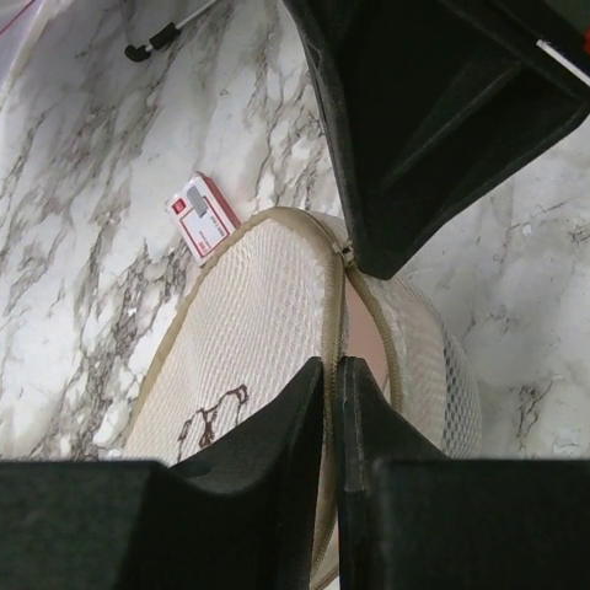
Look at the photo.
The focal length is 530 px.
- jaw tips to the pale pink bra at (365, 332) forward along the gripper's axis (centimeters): 1.6
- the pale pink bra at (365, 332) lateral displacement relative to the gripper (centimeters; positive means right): +1.0
